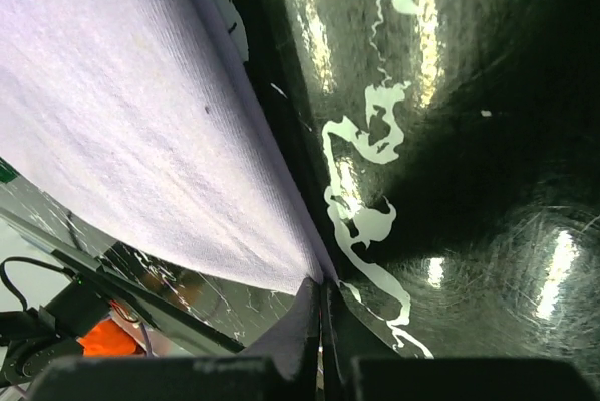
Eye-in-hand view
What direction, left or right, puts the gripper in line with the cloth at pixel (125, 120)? left
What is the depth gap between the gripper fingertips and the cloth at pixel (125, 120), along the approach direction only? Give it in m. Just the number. 0.033
